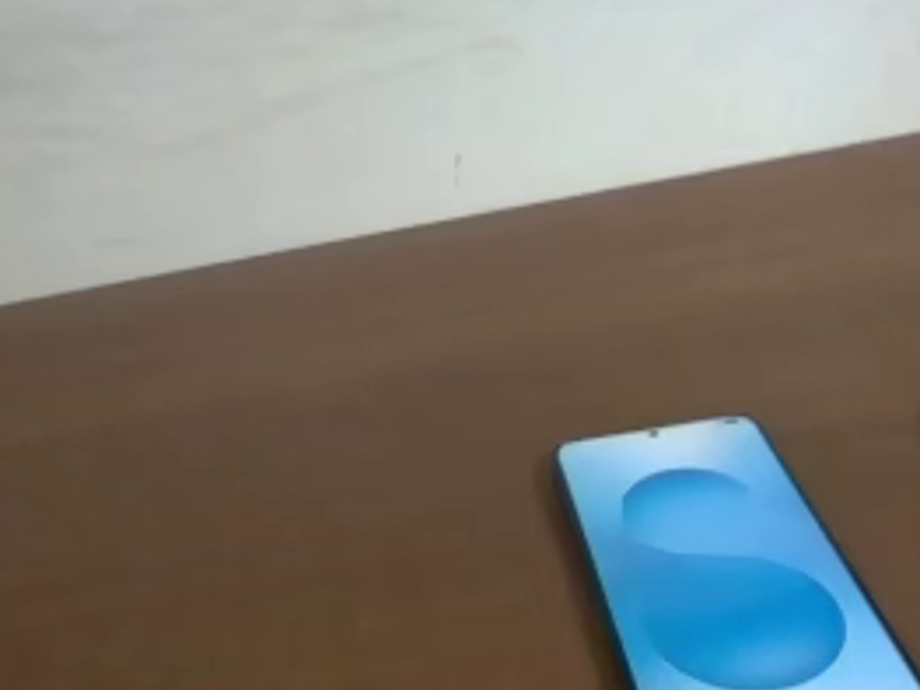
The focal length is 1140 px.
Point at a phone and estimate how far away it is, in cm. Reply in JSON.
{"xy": [771, 674], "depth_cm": 31.0}
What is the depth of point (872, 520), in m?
0.370
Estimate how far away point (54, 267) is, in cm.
61.6
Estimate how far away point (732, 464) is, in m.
0.392
